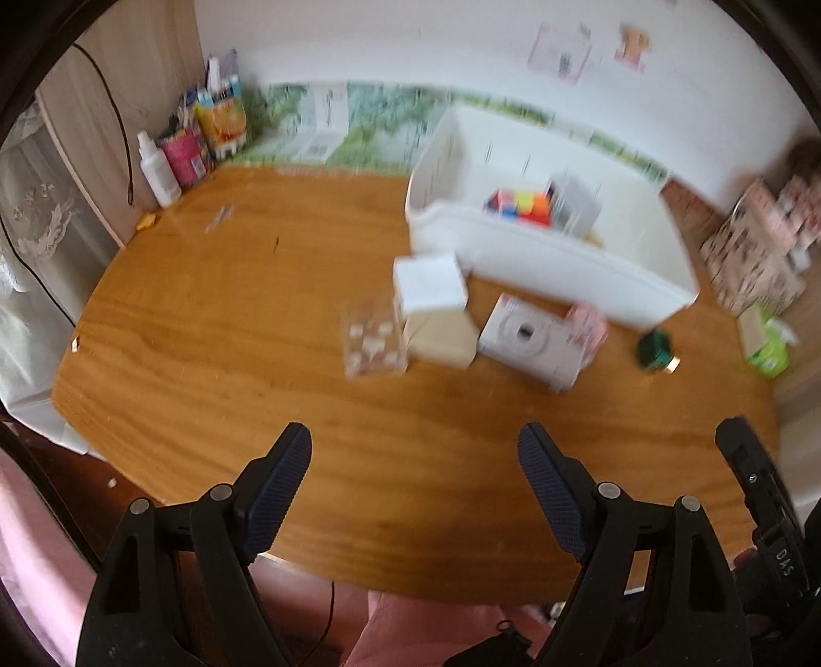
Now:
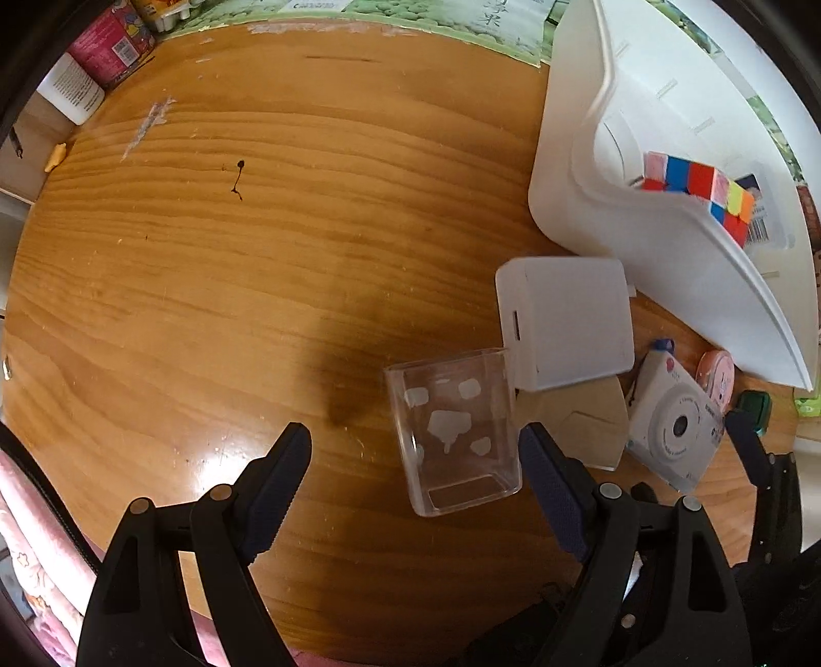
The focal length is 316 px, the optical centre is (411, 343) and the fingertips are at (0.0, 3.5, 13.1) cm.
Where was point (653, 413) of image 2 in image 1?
[499, 326]
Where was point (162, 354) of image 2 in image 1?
[227, 320]
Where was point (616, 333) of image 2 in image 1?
[451, 282]
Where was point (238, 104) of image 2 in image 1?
[273, 212]
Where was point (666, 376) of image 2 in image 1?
[503, 307]
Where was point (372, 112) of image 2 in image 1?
[339, 217]
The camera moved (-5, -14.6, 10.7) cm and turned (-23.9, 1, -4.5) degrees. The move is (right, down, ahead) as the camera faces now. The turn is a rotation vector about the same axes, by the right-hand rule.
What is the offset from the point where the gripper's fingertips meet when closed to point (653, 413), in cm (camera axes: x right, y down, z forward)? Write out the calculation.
Same point in image 1: (499, 326)
Lens distortion: too large to triangulate
Depth ≈ 12.2 cm
Right of the camera ≈ 12.3 cm
Down from the camera ≈ 3.6 cm
From the fingertips = (right, down, depth) − fingertips = (12.3, 3.6, 12.2) − (0.0, 3.5, 13.1) = (12.3, 0.1, -0.9) cm
Would the fingertips close on that exact spot? no
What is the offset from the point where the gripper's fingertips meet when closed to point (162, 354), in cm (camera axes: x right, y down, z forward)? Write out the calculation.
Same point in image 1: (227, 320)
Lens distortion: too large to triangulate
Depth ≈ 12.1 cm
Right of the camera ≈ -12.3 cm
Down from the camera ≈ 0.5 cm
From the fingertips = (right, down, depth) − fingertips = (-12.3, 0.5, 12.1) − (0.0, 3.5, 13.1) = (-12.3, -3.0, -1.0) cm
Would the fingertips close on that exact spot? no
